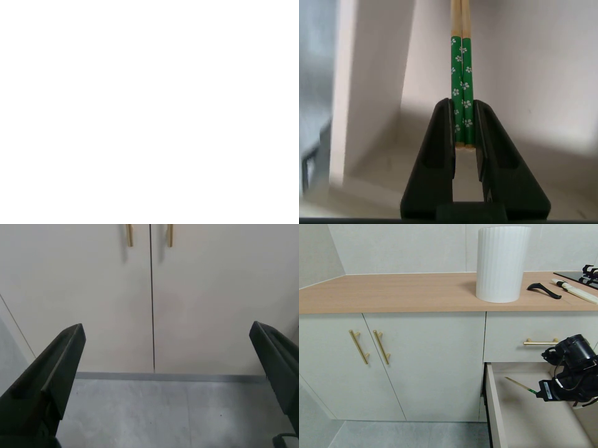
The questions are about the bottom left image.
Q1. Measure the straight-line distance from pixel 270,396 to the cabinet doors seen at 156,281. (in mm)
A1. Looks like 603 mm.

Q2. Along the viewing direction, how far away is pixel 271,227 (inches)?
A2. The depth is 16.4 in.

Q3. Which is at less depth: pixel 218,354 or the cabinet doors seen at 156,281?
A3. The cabinet doors seen at 156,281, it seems.

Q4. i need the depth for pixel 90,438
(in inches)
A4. About 28.3 in from the camera.

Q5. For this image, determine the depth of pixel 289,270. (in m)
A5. Depth: 0.473 m.

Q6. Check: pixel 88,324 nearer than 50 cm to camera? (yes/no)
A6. No

